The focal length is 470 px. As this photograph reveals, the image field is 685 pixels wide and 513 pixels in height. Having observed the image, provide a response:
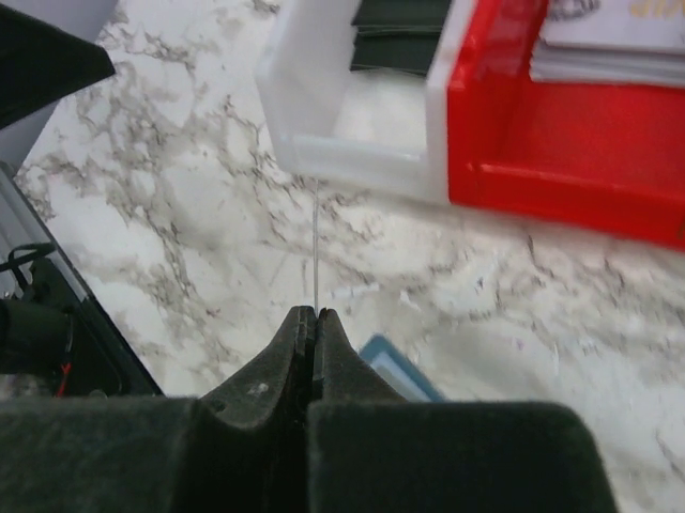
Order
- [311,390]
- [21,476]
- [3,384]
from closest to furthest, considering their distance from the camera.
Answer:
[21,476], [311,390], [3,384]

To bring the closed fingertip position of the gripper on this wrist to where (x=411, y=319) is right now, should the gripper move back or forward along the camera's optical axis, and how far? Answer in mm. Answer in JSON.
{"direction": "forward", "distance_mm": 131}

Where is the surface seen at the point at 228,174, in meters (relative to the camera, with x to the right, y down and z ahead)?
(-0.093, -0.067, 0.376)

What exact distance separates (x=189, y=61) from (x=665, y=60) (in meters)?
0.374

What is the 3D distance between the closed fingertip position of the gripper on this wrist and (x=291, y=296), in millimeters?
176

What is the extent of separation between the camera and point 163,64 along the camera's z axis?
45.1 centimetres

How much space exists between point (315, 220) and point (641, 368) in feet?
0.684

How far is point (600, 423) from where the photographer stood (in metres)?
0.225

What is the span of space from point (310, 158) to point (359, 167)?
0.115 ft

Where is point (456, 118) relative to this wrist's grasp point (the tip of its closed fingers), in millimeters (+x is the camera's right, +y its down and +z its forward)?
(61, -85, 71)

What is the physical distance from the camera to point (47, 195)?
0.498 meters

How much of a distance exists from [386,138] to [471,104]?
10.2 centimetres

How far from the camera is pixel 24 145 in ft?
1.886

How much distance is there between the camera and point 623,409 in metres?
0.222

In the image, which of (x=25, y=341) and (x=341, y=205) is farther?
(x=25, y=341)

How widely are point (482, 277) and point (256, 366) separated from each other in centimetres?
19.7

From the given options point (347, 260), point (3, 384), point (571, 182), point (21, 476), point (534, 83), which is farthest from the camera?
point (3, 384)

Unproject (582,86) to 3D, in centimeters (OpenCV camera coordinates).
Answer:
(13.1, -9.3, 25.4)

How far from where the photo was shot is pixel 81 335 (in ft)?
1.341

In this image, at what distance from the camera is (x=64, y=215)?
47.5 cm

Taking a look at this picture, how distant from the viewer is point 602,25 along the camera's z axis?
24.4 cm

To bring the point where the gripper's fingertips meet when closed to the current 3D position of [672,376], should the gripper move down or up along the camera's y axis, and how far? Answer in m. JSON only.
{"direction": "down", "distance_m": 0.036}

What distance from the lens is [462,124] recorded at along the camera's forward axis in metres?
0.220

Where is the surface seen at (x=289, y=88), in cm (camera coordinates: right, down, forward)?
(-3.3, -10.4, 28.6)

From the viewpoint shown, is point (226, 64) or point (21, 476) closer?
point (21, 476)
